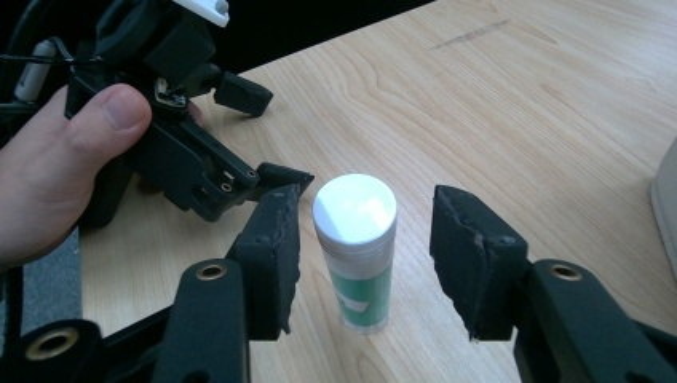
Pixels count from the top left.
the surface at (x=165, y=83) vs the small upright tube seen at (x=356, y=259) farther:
surface at (x=165, y=83)
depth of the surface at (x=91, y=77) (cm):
16
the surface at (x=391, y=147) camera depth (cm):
25
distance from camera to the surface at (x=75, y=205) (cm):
18
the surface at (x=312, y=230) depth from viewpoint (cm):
21
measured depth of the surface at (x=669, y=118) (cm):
24
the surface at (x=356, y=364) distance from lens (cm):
16
